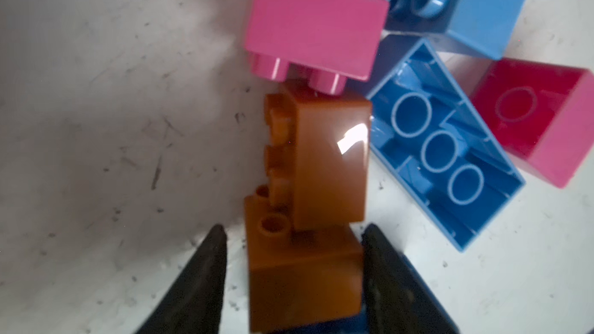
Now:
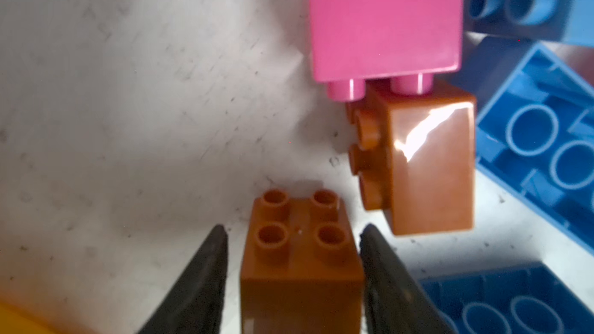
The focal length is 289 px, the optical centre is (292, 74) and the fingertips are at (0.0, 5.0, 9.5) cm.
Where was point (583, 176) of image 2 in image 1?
[444, 164]
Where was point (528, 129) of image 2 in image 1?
[408, 115]
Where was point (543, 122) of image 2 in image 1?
[420, 109]
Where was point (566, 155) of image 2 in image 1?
[434, 142]
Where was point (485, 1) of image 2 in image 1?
[396, 1]
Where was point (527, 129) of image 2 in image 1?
[407, 115]
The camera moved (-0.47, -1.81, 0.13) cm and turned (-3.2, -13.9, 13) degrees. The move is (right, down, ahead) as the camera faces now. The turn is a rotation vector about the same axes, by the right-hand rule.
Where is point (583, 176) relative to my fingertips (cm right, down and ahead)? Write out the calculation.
Match in image 1: (444, 164)
Lens distortion: small
With the camera's turn undone = (444, 164) rotated by (3.2, 13.9, -13) degrees = (564, 111)
Shift in y = 111 - 176 = -65 px
Pixels from centre = 111 - 74 = 37 px
Depth = (focal length * move down - pixels from centre * move ahead) / shift = (289 * (-1.81) - 37 * 0.13) / (-65) = (-523.09 - 4.81) / (-65) = -527.9 / (-65) = 8.1 cm
Right of the camera: about 8.2 cm
Down from the camera: about 2.7 cm
Offset = (right, down, depth) - fingertips = (8.2, 2.7, 8.1) - (0.0, 5.0, 9.5) = (8.2, -2.3, -1.4) cm
Would closing now pinch that exact spot? no
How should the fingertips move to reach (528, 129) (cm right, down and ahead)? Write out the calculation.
Match in image 1: (408, 115)
Lens distortion: small
With the camera's turn undone = (408, 115) rotated by (3.2, 13.9, -13) degrees = (505, 64)
Shift in y = 64 - 129 = -65 px
Pixels from centre = 64 - 74 = -10 px
Depth = (focal length * move down - pixels from centre * move ahead) / shift = (289 * (-1.81) - (-10) * 0.13) / (-65) = (-523.09 - (-1.3)) / (-65) = -521.79 / (-65) = 8.0 cm
Right of the camera = (x - centre x) * depth / focal length = (528 - 292) * 8.0 / 289 = 6.5 cm
Down from the camera = (y - centre y) * depth / focal length = (129 - 74) * 8.0 / 289 = 1.5 cm
Offset = (right, down, depth) - fingertips = (6.5, 1.5, 8.0) - (0.0, 5.0, 9.5) = (6.5, -3.5, -1.5) cm
Would closing now pinch that exact spot? no
